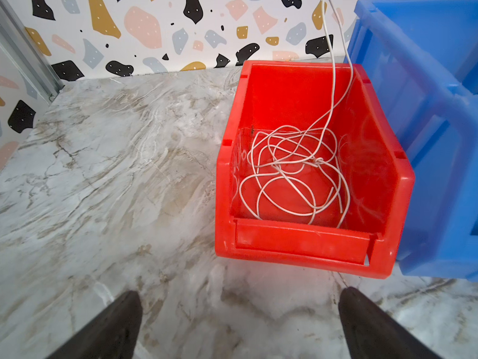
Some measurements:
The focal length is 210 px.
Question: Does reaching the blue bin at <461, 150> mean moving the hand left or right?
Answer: Right.

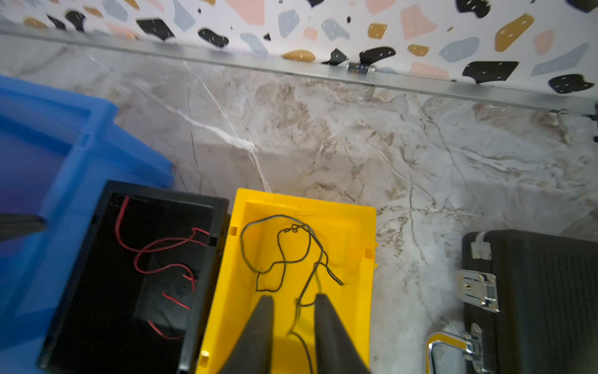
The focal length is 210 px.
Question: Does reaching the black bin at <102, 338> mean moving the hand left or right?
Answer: Left.

